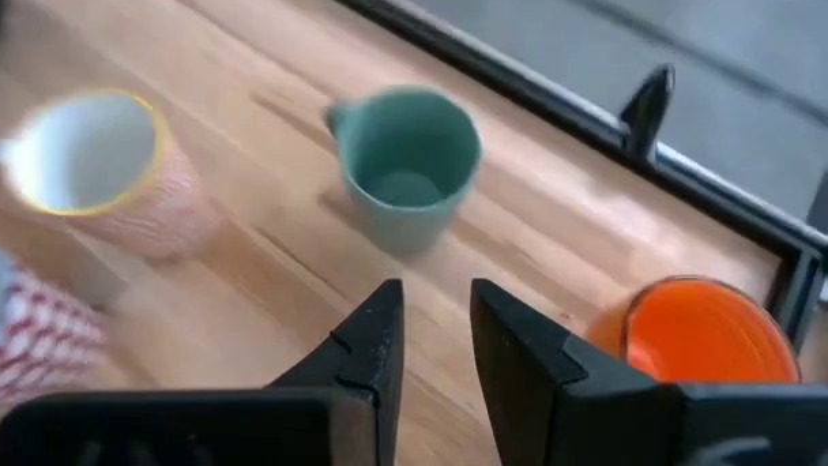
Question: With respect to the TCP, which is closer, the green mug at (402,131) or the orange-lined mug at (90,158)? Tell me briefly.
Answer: closer: the green mug

